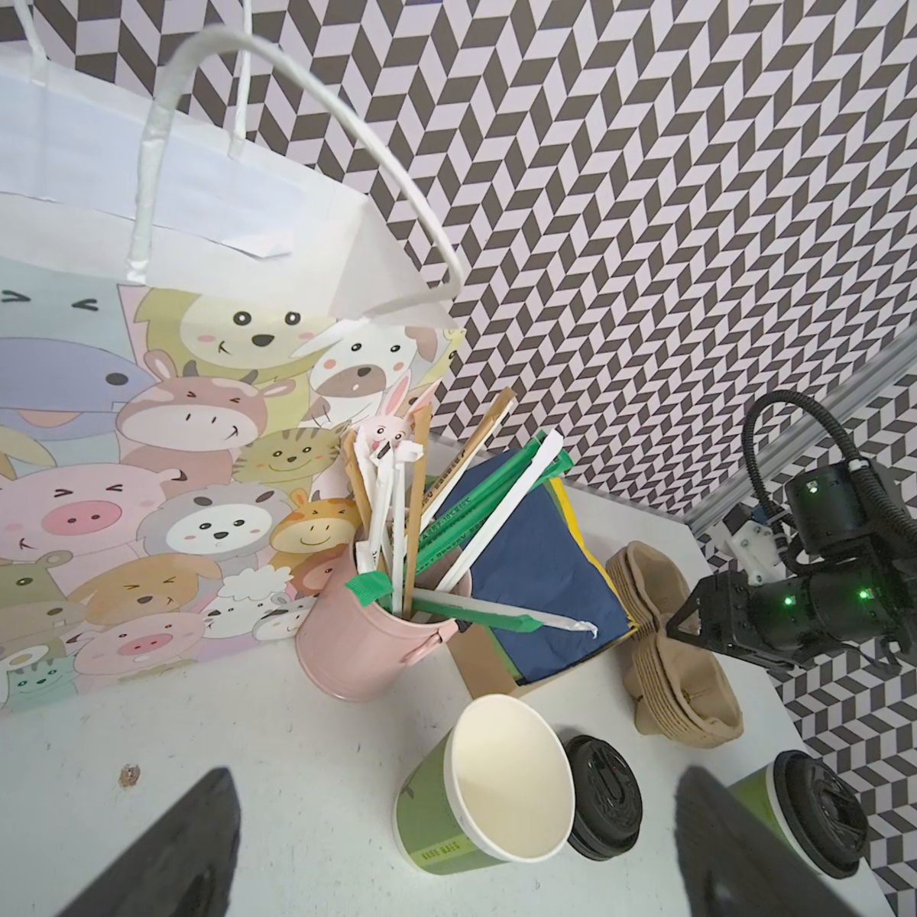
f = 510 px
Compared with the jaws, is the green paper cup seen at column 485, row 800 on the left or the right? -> For the green paper cup seen at column 485, row 800, it's right.
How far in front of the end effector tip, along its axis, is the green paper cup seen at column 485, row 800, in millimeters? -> Approximately 148 mm.
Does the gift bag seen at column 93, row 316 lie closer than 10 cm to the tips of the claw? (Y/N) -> N
